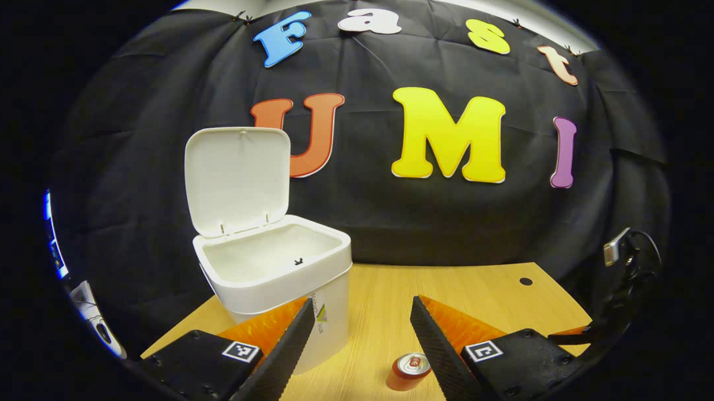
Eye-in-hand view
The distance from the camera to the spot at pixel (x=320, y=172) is 0.580 m.
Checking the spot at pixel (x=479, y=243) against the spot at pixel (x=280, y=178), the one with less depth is the spot at pixel (x=280, y=178).
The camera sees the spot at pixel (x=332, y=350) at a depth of 0.295 m.
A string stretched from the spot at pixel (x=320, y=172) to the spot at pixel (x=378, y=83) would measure 0.343 m.
